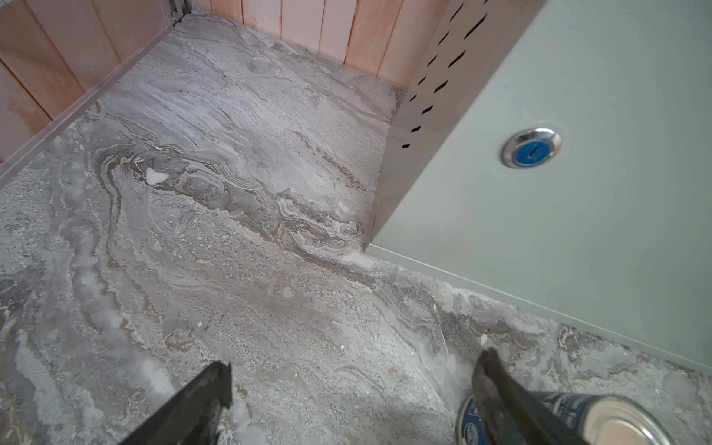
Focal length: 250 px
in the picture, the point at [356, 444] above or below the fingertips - below
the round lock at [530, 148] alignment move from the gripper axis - right: 102 mm; up: 63 mm
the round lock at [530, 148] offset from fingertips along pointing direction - 79 mm
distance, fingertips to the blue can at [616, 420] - 188 mm
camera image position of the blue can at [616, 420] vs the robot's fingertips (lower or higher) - lower
